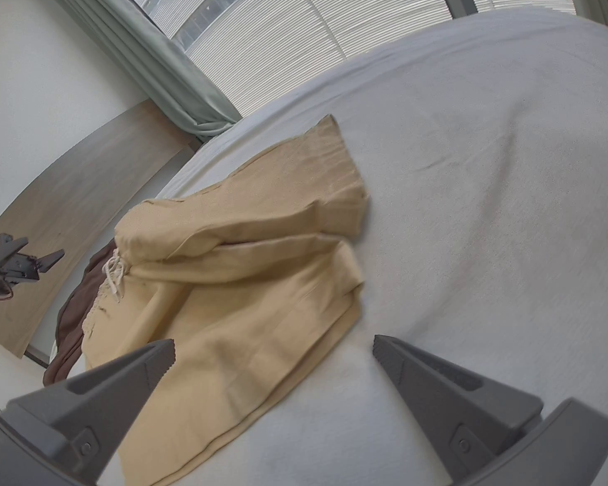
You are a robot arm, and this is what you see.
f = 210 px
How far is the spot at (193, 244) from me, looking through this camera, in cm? 13.0
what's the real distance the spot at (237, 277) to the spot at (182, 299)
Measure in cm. 8.1
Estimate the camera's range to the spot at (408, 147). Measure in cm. 14.9
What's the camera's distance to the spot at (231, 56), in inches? 34.4
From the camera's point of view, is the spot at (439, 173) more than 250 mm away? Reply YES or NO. NO
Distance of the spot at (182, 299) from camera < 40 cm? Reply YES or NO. YES
